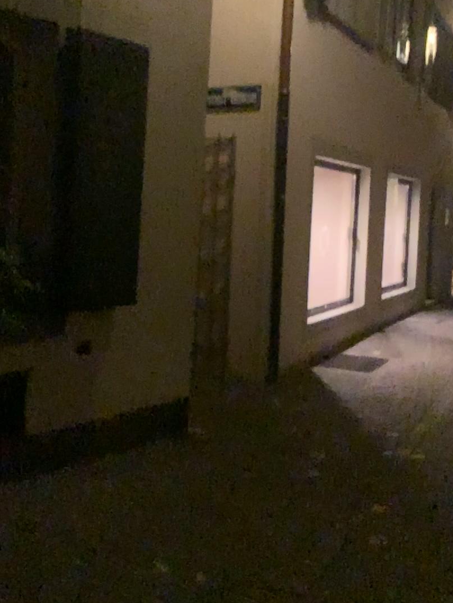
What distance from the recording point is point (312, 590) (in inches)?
151

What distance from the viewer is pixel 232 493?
483 cm

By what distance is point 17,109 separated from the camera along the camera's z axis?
15.4 ft

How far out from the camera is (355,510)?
471 cm

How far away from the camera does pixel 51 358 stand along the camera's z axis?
4.94 meters

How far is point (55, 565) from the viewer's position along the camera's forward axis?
382 cm

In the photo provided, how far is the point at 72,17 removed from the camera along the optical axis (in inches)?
189

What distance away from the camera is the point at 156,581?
3789 millimetres

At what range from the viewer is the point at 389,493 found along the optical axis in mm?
4945
